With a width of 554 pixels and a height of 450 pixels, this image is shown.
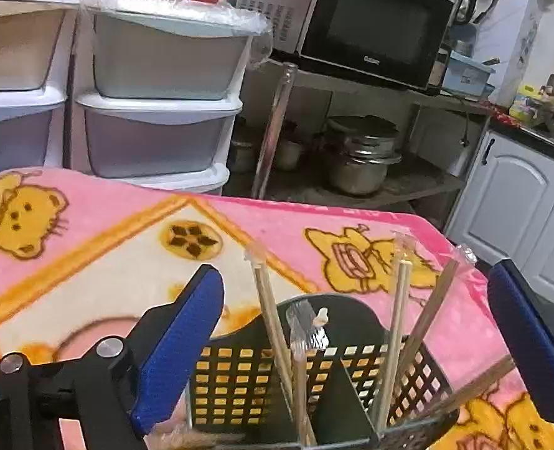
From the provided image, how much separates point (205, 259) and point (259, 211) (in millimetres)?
173

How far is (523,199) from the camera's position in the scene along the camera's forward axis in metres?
1.43

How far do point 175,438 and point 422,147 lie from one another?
178.8cm

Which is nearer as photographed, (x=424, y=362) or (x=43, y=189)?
(x=424, y=362)

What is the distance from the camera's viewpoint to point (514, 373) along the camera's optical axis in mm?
395

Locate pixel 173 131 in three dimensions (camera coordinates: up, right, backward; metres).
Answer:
(0.177, -0.207, -0.723)

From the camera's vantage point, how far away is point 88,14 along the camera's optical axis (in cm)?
51.3

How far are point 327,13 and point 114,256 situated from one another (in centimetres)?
62.9

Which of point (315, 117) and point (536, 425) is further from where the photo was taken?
point (315, 117)

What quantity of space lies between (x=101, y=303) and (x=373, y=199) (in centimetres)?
94.9

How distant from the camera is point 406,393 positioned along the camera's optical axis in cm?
28.1

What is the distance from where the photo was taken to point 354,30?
0.76 metres

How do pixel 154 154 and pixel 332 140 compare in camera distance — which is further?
pixel 332 140

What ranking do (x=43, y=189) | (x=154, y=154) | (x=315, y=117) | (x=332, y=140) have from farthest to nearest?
1. (x=315, y=117)
2. (x=332, y=140)
3. (x=154, y=154)
4. (x=43, y=189)

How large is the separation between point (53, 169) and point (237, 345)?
499 mm

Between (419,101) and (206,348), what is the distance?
1.04 m

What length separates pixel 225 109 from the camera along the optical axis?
72.5 centimetres

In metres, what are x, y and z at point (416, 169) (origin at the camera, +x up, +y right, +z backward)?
(0.237, 0.604, -1.586)

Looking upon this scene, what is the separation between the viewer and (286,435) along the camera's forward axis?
225 millimetres

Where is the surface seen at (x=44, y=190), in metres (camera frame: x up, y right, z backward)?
(0.038, -0.365, -0.517)

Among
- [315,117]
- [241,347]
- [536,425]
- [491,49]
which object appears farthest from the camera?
[491,49]

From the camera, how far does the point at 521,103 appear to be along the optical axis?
5.670 ft

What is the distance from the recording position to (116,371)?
3.04 inches
